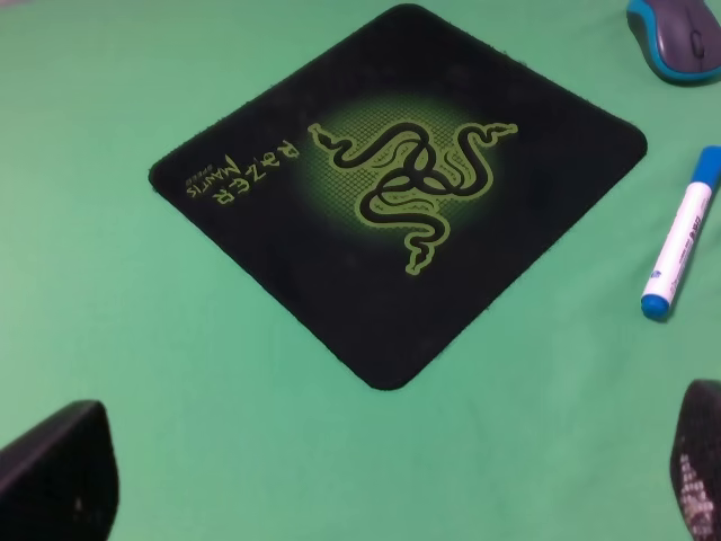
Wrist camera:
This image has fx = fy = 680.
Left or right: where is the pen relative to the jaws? right
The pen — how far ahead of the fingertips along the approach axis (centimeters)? 30 cm
